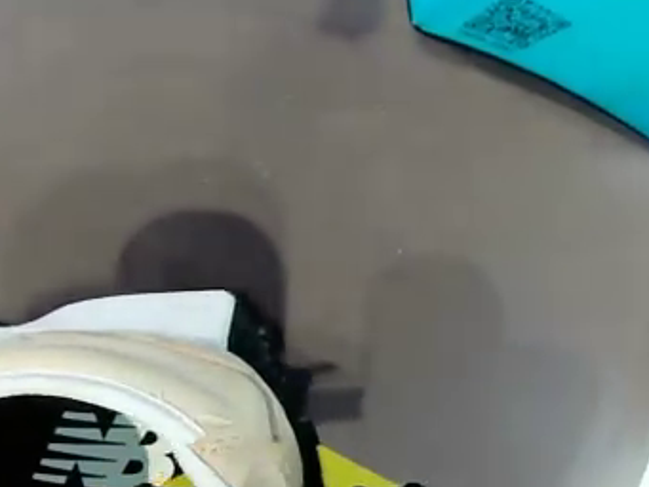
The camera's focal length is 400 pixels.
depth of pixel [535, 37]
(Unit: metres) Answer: about 0.169 metres
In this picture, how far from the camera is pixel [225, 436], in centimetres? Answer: about 7.2 centimetres
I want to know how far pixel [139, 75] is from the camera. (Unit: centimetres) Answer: about 15.2 centimetres
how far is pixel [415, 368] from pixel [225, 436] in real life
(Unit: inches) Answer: about 5.2 inches
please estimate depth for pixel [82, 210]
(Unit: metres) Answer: about 0.145 metres
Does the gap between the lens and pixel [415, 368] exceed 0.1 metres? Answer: yes
